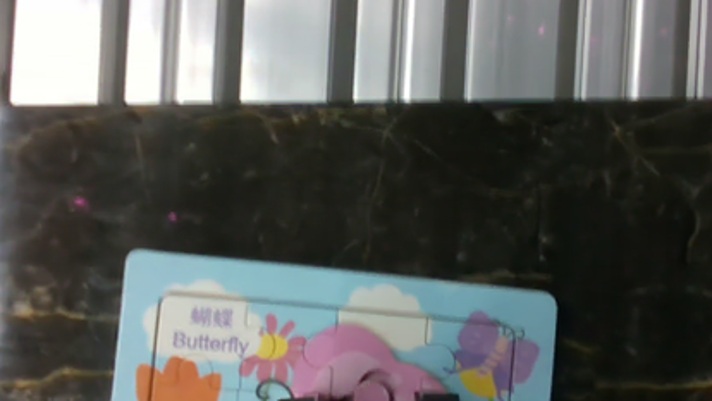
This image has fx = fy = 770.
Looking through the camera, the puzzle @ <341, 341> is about 10 inches away.
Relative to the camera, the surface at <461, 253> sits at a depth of 11 inches.
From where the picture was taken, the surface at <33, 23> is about 11 inches away.
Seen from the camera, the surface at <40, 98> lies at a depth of 11 inches.
